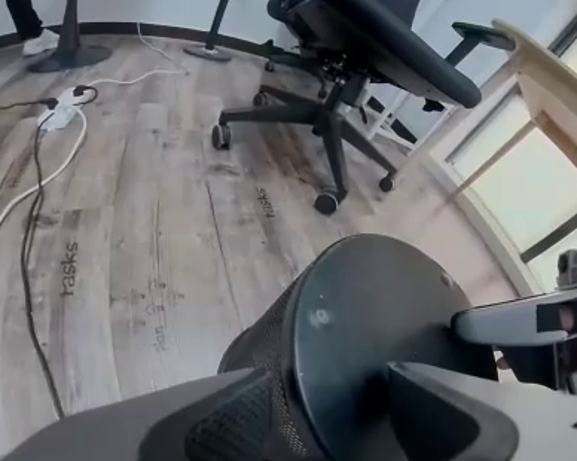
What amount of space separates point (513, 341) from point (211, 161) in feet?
2.161

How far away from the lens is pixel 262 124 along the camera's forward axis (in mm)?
832

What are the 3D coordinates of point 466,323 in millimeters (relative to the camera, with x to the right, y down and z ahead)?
(114, 59, 108)

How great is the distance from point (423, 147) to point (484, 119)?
1072 mm

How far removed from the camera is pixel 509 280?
871 mm

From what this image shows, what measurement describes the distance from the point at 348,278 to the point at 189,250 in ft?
1.195

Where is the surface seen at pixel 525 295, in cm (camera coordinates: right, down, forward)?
(129.7, 32.8, 77.7)

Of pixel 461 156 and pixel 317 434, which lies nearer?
pixel 317 434

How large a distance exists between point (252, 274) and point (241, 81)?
1.106 meters

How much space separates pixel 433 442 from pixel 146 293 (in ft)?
1.296

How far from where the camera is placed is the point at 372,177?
90.2 centimetres

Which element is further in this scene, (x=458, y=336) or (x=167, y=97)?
(x=167, y=97)

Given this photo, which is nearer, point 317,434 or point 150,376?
point 317,434

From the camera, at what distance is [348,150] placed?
3.227 ft

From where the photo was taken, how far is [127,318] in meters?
0.293

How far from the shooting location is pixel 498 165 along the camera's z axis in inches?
45.40

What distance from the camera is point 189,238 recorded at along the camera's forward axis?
0.420 m

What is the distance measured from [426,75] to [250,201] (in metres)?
0.484

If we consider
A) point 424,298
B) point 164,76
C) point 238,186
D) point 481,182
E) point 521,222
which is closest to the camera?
point 424,298

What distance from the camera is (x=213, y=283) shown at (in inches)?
14.96

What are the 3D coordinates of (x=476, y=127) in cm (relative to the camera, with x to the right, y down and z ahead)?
(131.3, -80.8, 121.5)

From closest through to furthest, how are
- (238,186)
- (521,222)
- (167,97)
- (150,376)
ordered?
(150,376), (238,186), (167,97), (521,222)

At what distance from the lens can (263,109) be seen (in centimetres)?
62.7
